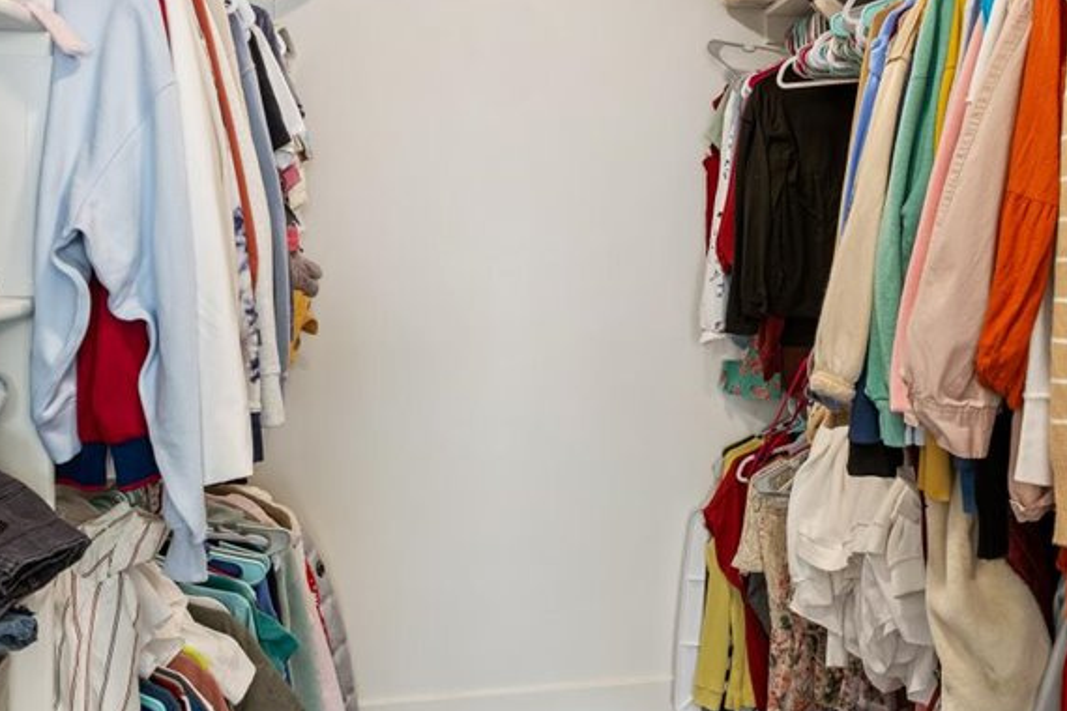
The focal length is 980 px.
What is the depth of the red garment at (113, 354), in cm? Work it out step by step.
Edge pixels: (99, 281), (96, 445)
Physical span ≈ 19.8 cm
Span in the image = √((99 - 96)² + (445 - 281)²) = 164 px
Distance = focal length · physical span / span in the image = 980 · 19.8 / 164 = 118.3 cm
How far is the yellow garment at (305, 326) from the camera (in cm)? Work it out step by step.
Edge pixels: (293, 290), (291, 365)
Physical span ≈ 16.0 cm
Span in the image = √((293 - 291)² + (365 - 290)²) = 75 px
Distance = focal length · physical span / span in the image = 980 · 16.0 / 75 = 209.1 cm
